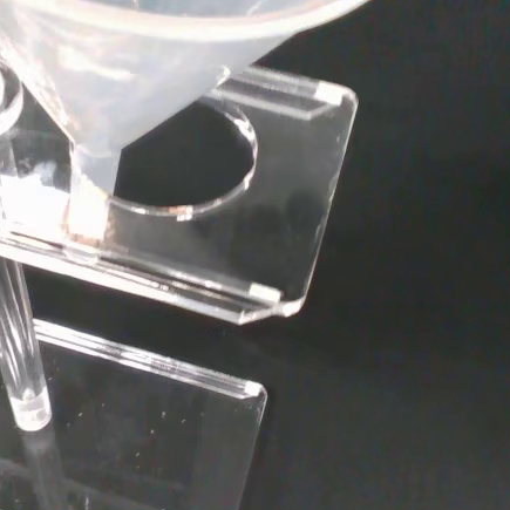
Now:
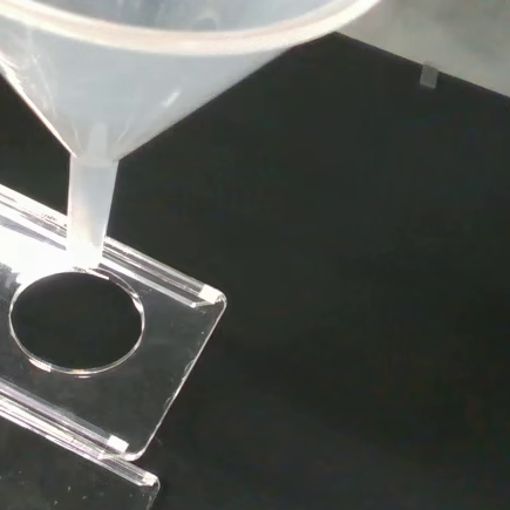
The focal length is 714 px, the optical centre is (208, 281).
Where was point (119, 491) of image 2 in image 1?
[221, 409]
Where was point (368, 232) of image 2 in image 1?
[436, 84]
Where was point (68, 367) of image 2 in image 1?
[169, 206]
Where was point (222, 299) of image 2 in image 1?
[350, 97]
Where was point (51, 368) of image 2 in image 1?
[145, 211]
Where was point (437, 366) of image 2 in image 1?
out of view
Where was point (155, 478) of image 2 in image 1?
[259, 387]
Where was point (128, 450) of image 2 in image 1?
[283, 300]
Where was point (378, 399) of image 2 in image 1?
[492, 261]
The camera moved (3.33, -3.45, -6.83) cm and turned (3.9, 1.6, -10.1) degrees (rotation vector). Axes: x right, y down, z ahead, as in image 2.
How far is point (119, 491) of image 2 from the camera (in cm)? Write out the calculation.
In image 1: (221, 409)
Lens distortion: small
Without the rotation = (221, 409) rotated by (-3.9, -1.6, 10.1) degrees = (174, 458)
Shift in x = 174 - 119 = 55 px
Pixels from centre = 174 - 208 = -34 px
Depth = (focal length × move right - pixels from centre × move ahead) / shift = (714 × 3.33 - (-34) × (-6.83)) / 55 = (2377.62 - 232.22) / 55 = 2145.4 / 55 = 39.0 cm
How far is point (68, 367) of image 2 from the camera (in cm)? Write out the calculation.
In image 1: (169, 206)
Lens distortion: small
Without the rotation = (169, 206) rotated by (-3.9, -1.6, 10.1) degrees = (159, 247)
Shift in y = 247 - 367 = -120 px
Pixels from centre = 247 - 281 = -34 px
Depth = (focal length × move down - pixels from centre × move ahead) / shift = (714 × (-3.45) - (-34) × (-6.83)) / (-120) = (-2463.3 - 232.22) / (-120) = -2695.52 / (-120) = 22.5 cm
